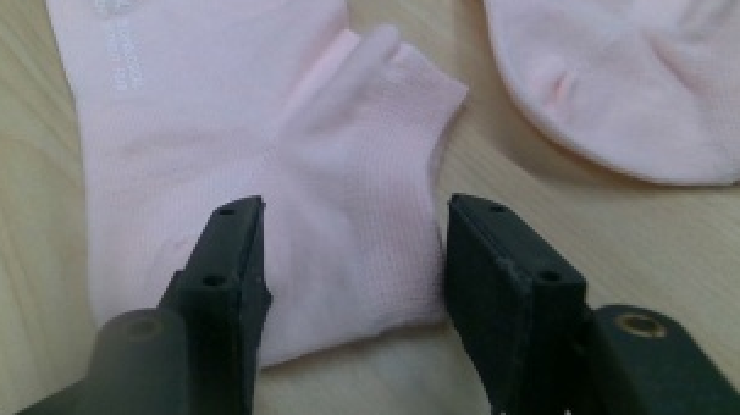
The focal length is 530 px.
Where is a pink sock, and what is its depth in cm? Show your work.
Pixel: (243, 103)
Edge pixels: (81, 139), (438, 139)
Size in pixels = 438 − 81 = 357 px
Actual size ≈ 9.0 cm
Distance from the camera = focal length × actual size ÷ size in pixels = 530 × 9.0 ÷ 357 = 13.4 cm
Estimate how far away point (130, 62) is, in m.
0.14
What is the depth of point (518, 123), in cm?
13.5
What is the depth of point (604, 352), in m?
0.06
